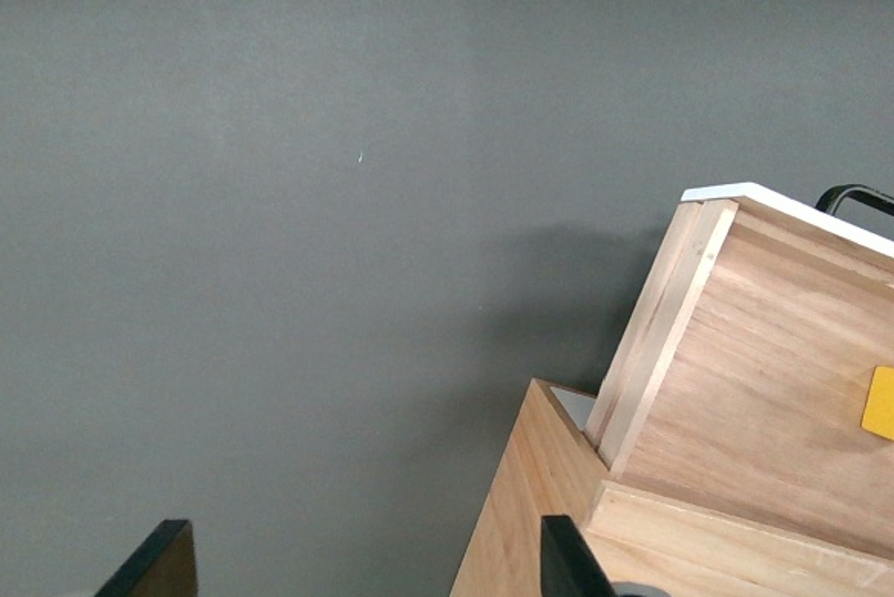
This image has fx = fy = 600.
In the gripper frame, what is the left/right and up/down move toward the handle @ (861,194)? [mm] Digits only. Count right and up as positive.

+308, +133

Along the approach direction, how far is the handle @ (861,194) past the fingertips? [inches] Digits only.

9.3

